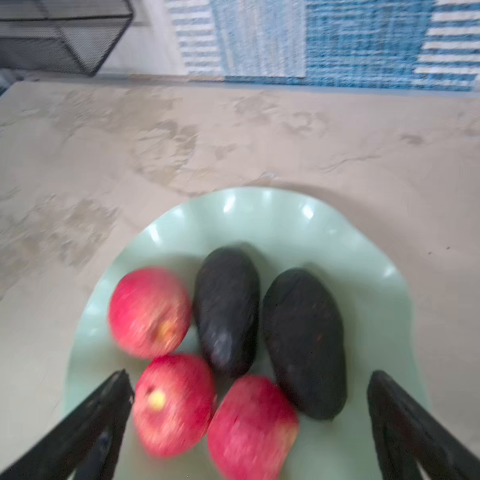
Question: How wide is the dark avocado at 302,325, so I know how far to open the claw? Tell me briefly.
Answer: I'd estimate 49 mm.

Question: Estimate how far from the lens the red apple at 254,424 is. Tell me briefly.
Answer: Around 155 mm.

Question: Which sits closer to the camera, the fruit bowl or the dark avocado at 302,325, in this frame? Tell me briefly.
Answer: The dark avocado is in front.

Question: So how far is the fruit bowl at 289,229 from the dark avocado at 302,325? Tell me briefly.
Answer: Best guess: 77 mm.

